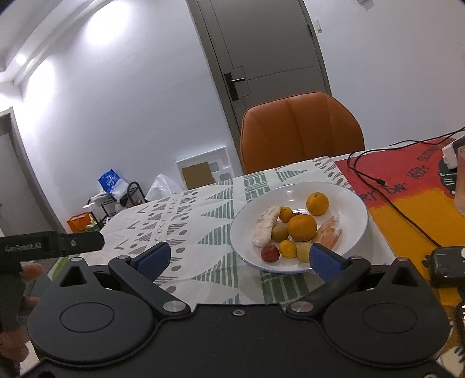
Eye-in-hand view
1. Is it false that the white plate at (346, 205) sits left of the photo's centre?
yes
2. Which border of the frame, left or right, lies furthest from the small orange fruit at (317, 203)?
left
